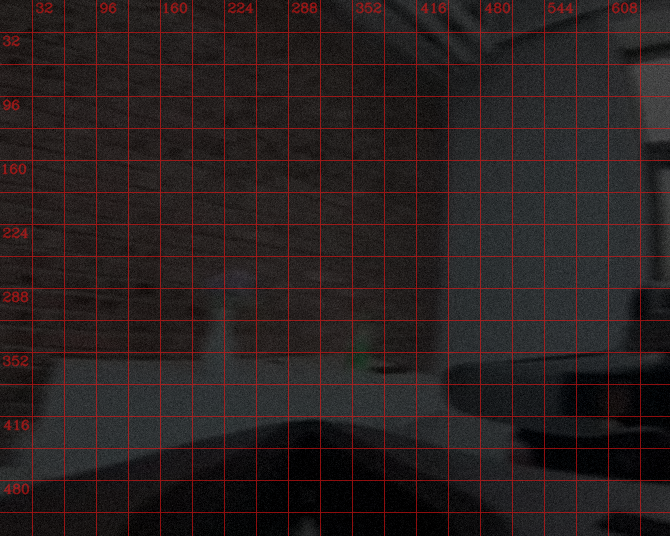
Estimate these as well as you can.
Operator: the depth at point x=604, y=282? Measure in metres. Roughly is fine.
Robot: Around 1.36 meters
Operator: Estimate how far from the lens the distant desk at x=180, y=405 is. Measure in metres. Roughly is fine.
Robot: Around 0.65 meters
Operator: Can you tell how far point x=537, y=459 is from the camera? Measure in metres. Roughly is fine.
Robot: Around 0.14 meters
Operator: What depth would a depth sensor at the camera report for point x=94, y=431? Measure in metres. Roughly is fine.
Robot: Around 0.45 meters
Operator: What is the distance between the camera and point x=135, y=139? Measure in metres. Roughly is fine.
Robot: Around 0.89 meters
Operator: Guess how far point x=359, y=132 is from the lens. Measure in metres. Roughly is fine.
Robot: Around 1.53 meters
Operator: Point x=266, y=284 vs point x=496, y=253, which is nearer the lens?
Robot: Point x=266, y=284
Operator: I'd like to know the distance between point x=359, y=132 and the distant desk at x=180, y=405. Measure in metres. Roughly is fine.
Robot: Around 1.39 meters
